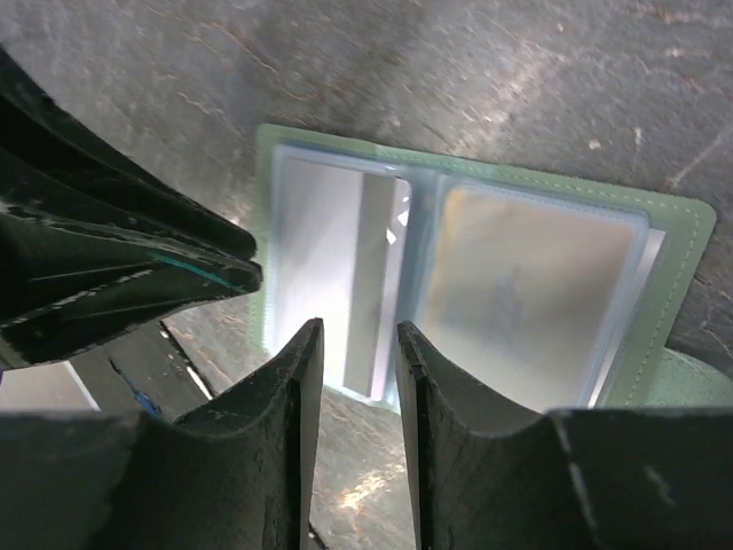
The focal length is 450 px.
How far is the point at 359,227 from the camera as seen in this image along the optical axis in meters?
0.169

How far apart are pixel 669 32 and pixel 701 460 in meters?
0.123

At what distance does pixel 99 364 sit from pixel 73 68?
19.0cm

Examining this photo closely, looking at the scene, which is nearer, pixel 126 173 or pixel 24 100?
pixel 24 100

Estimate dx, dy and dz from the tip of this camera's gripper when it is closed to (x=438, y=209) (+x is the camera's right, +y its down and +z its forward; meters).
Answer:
(0.028, -0.041, 0.006)

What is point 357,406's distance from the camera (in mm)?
200

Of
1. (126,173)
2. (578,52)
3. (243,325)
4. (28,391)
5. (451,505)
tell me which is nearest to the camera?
(451,505)

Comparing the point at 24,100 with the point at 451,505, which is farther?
the point at 24,100

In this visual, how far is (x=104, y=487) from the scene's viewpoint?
3.1cm

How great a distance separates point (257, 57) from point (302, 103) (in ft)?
0.098

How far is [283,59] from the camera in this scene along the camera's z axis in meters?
0.176

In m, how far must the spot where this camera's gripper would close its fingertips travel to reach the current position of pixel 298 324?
0.057

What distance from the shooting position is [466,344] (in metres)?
0.161

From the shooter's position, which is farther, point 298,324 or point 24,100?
point 298,324

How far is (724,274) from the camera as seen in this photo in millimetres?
119

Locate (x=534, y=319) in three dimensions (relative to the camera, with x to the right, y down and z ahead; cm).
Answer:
(5.6, 1.4, 14.7)

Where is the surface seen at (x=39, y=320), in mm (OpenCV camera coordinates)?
(-107, 14, 146)

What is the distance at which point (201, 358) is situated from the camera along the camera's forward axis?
253mm

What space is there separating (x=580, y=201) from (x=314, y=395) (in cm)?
9.5

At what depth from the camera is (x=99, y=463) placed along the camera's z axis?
0.032 meters

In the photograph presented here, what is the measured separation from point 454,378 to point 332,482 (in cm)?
15.4

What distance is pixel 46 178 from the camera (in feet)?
0.390

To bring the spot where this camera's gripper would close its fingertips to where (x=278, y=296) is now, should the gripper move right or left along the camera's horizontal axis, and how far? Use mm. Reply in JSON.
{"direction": "left", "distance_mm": 37}

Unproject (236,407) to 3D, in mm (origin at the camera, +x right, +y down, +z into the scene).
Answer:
(-23, 23, 79)

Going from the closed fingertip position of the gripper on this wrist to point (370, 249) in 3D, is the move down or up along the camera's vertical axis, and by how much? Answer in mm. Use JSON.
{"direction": "up", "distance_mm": 28}

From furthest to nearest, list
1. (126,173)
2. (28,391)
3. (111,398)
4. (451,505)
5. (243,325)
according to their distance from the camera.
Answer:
(28,391) > (111,398) > (243,325) > (126,173) > (451,505)

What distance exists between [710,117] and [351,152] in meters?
0.109
